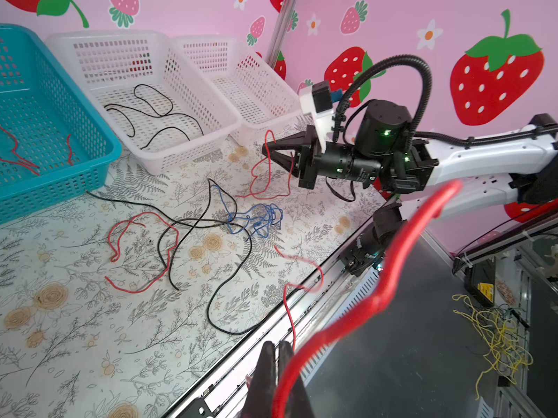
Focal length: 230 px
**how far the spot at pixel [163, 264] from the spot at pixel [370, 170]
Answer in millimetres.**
Roughly 407 mm

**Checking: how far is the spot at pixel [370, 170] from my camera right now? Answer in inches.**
Roughly 15.4 in

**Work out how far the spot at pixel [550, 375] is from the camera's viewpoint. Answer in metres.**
Roughly 0.663 m

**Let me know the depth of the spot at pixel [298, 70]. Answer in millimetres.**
Roughly 961 mm

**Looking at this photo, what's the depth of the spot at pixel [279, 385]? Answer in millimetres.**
Roughly 66 mm

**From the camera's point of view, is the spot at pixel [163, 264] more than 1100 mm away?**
No

